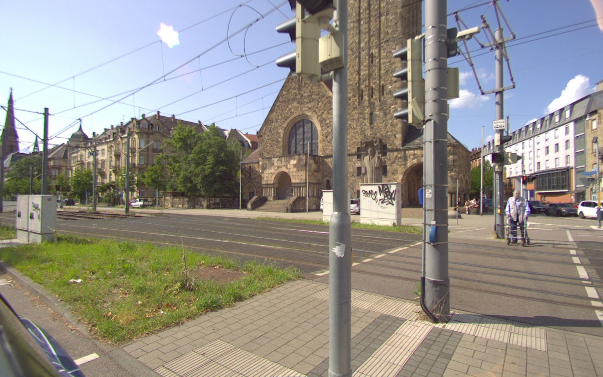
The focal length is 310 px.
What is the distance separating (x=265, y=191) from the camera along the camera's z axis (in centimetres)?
4154

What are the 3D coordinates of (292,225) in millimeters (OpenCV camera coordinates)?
(-250, 1970, 16863)

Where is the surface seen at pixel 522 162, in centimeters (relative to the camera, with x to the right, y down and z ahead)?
(5445, -594, 7572)

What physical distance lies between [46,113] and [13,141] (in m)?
15.0

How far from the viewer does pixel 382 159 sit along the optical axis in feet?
115

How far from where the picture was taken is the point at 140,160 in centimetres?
7119

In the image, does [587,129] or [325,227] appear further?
[587,129]

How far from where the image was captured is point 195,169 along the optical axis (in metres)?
50.4

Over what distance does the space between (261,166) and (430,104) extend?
1530 inches

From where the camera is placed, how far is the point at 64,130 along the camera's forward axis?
22.8 metres

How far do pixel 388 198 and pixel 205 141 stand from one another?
37.2 metres

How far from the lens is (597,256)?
26.2 feet

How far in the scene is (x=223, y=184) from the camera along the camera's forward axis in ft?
149

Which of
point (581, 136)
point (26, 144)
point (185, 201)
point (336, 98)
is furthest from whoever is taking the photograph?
point (581, 136)

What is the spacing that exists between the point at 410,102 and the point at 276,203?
117 ft

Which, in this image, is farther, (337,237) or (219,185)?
(219,185)

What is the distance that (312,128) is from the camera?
42149mm

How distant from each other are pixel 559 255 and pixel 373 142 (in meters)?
28.0

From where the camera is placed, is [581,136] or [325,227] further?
[581,136]

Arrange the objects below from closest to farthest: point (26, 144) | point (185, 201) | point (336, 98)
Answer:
1. point (336, 98)
2. point (26, 144)
3. point (185, 201)

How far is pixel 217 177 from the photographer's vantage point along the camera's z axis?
45739mm

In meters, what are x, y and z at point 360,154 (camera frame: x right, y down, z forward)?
(7.46, -3.81, 36.67)

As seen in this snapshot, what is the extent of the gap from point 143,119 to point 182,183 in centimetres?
3505
